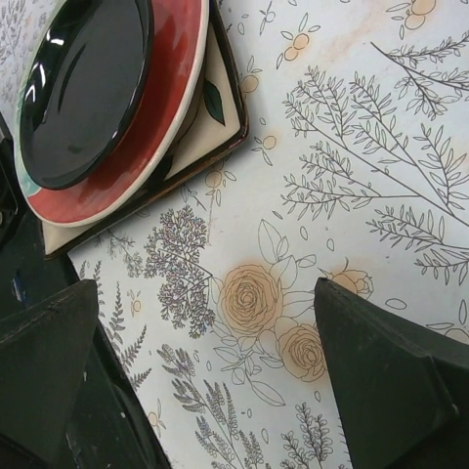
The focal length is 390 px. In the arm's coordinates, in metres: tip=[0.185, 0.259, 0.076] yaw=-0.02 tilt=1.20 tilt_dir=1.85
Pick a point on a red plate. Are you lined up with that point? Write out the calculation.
Red plate: pixel (182, 20)
Where the gripper would land if lowered straight down: (283, 297)
Gap right in the image ≈ -0.044 m
Gap up in the image ≈ 0.171 m
Image right, in the arm's axes = (cos(yaw), sin(yaw)) = (cos(-0.02), sin(-0.02)) = (1.000, -0.020)
Image up, in the arm's axes = (-sin(yaw), cos(yaw)) = (0.020, 1.000)
Move = gap right · image right + gap up · image up = -0.044 · (1.000, -0.020) + 0.171 · (0.020, 1.000) = (-0.041, 0.172) m
New position = tip + move = (0.185, 0.259) + (-0.041, 0.172) = (0.144, 0.431) m
Length of the move = √((-0.041)² + 0.172²) = 0.177 m
Lined up (within 0.02 m)? 0.177 ≥ 0.02, so no
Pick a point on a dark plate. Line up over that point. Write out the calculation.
Dark plate: pixel (84, 80)
Where the gripper would land if lowered straight down: (283, 297)
Gap right in the image ≈ -0.121 m
Gap up in the image ≈ 0.154 m
Image right, in the arm's axes = (cos(yaw), sin(yaw)) = (cos(-0.02), sin(-0.02)) = (1.000, -0.020)
Image up, in the arm's axes = (-sin(yaw), cos(yaw)) = (0.020, 1.000)
Move = gap right · image right + gap up · image up = -0.121 · (1.000, -0.020) + 0.154 · (0.020, 1.000) = (-0.118, 0.156) m
New position = tip + move = (0.185, 0.259) + (-0.118, 0.156) = (0.067, 0.415) m
Length of the move = √((-0.118)² + 0.156²) = 0.196 m
Lined up to begin with (within 0.02 m)? 0.196 ≥ 0.02, so no
